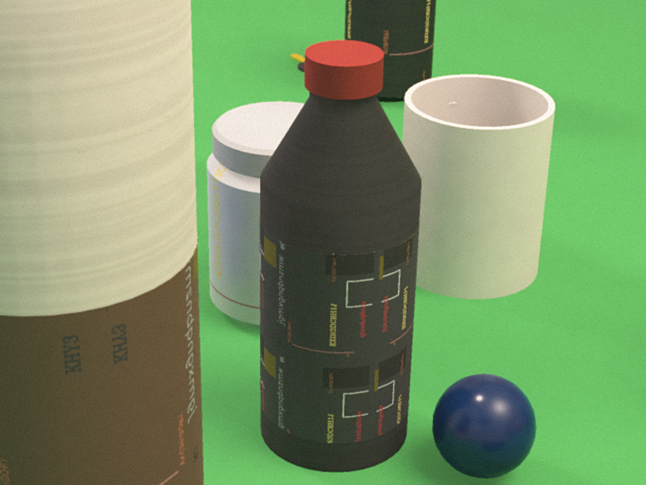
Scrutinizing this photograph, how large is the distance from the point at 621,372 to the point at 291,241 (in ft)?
0.660

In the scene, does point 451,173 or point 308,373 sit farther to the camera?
point 451,173

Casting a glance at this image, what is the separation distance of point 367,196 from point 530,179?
7.33 inches

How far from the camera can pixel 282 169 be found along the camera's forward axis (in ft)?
1.675

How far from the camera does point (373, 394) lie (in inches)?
21.28

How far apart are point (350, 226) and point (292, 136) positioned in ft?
0.139

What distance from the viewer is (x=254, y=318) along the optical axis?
2.119 ft

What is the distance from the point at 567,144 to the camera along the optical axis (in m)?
0.869

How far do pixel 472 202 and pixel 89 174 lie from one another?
0.342 m

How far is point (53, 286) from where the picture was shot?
0.356m

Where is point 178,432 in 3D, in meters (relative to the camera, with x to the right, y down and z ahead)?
(-0.044, 0.058, 0.405)

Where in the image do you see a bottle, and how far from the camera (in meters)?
[337, 271], 0.510 meters

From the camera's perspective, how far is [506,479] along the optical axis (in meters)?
0.552

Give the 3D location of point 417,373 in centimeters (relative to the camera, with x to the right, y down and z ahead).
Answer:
(4.4, 6.1, 62.2)

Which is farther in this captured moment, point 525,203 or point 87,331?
point 525,203

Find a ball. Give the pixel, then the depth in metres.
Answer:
[484, 426], 0.528 metres

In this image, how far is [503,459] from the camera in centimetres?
53.1

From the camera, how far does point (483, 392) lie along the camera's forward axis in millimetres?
534

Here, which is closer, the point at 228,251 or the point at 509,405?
the point at 509,405
